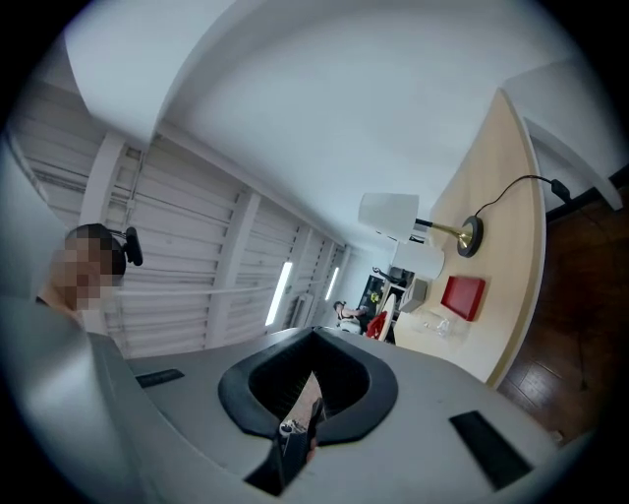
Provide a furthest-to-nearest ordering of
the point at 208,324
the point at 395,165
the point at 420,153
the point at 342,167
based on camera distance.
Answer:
1. the point at 208,324
2. the point at 342,167
3. the point at 395,165
4. the point at 420,153

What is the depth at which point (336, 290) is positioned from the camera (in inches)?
217.86

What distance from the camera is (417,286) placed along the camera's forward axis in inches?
28.22

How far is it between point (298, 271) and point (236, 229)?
2009 mm

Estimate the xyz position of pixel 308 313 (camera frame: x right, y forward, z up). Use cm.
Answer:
(-18.6, 511.5, -215.7)

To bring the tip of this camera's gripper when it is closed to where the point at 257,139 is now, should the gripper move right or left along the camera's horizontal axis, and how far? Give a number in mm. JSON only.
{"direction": "left", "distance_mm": 405}

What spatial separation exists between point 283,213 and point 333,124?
251.4 cm

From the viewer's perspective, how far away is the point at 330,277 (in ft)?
17.601

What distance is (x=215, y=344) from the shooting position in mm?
2043

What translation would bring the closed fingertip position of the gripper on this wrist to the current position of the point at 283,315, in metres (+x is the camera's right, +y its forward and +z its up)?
(-0.783, 3.630, -1.594)

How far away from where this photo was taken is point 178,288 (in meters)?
1.631

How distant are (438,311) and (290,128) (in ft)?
3.907

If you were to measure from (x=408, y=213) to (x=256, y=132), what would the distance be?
1.083 m

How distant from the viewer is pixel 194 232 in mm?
1676

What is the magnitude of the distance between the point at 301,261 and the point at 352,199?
7.931 feet

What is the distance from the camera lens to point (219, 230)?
6.591ft

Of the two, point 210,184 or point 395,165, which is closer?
point 395,165

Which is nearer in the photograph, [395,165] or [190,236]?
[395,165]

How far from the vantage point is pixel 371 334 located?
1739mm

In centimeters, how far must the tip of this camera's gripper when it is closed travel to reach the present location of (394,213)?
45.4

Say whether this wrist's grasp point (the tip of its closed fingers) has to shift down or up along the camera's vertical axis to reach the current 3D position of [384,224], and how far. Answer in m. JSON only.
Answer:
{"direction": "up", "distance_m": 0.149}

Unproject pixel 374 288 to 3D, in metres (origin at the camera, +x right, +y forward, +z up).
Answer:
(2.237, 5.084, -1.286)

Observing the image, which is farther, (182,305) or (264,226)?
(264,226)

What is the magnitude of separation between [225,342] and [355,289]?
14.504ft

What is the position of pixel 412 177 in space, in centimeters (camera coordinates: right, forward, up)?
(64.6, 80.2, 49.4)

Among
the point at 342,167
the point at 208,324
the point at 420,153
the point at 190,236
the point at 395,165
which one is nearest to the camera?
the point at 420,153

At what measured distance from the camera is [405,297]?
0.810 meters
